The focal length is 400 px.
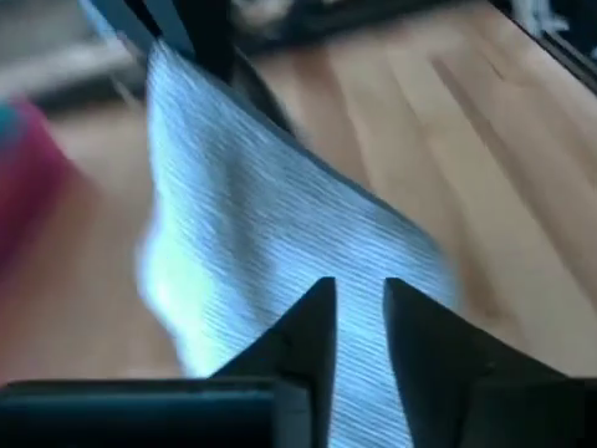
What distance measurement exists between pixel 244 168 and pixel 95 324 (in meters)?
0.190

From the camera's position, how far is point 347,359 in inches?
5.80

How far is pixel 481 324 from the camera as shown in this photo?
20.3cm

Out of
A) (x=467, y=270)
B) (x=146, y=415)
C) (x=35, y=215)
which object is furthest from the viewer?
(x=35, y=215)

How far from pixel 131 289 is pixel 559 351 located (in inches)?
10.31

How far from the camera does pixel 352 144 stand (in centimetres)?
32.4

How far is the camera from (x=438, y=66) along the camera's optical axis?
0.366m

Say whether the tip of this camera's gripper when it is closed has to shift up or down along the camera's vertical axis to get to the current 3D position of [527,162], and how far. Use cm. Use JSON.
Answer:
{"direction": "up", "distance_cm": 6.2}

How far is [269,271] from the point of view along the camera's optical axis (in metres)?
0.150

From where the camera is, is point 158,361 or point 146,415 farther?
point 158,361

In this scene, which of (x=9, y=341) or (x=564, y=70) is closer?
(x=9, y=341)

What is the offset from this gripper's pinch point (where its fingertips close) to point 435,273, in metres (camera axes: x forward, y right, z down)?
(0.026, 0.028, -0.003)

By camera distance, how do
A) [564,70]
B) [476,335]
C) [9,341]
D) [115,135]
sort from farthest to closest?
1. [115,135]
2. [564,70]
3. [9,341]
4. [476,335]

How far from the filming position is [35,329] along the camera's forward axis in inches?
11.19

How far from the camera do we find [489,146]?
0.283 m

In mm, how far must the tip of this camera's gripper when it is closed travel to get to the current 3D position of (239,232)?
61

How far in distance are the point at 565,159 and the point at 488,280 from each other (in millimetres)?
112

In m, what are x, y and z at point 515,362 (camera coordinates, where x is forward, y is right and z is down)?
(0.059, 0.034, 0.021)

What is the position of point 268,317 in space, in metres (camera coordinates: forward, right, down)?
(0.149, -0.011, 0.035)

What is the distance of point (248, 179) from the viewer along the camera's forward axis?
0.485ft

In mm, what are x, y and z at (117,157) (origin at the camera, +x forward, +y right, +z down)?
(403, -175, -64)

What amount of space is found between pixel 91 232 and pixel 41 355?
10.4cm

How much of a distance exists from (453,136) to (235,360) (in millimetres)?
283

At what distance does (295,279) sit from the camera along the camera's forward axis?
14.7 centimetres

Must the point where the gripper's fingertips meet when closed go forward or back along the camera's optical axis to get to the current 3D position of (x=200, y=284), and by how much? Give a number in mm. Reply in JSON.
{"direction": "forward", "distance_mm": 45}

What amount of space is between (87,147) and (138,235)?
0.559 ft
